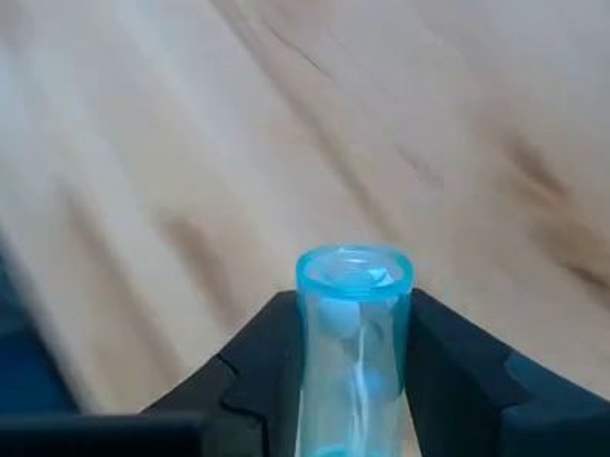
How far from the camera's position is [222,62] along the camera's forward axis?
0.554 feet

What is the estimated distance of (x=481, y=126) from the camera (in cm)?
12.7

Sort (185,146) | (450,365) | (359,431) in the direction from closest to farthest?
(450,365), (359,431), (185,146)

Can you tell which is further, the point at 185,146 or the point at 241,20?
the point at 185,146

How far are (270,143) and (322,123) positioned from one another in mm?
21

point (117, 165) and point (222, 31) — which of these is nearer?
point (222, 31)

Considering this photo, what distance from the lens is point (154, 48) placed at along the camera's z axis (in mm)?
186

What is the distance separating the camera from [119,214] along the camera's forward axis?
8.64 inches

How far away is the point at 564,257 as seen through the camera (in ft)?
0.404

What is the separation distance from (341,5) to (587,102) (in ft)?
0.229

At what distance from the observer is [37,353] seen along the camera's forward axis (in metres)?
0.290

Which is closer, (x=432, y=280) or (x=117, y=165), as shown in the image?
(x=432, y=280)

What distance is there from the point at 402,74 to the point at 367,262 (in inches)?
2.45

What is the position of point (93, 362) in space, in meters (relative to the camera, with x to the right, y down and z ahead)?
(-0.110, 0.070, 0.261)

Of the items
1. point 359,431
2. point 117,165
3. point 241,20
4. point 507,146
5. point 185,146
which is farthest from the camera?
point 117,165

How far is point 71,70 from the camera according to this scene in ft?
0.709

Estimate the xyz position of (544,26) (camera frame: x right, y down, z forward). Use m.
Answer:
(0.055, -0.047, 0.114)

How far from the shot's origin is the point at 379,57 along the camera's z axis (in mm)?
138

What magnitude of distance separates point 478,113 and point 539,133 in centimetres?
1.6

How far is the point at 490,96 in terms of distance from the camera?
0.124 metres

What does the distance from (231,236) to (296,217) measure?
31 mm

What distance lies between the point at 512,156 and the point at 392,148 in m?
0.033

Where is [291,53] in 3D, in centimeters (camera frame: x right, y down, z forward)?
(-0.4, -5.4, 15.3)
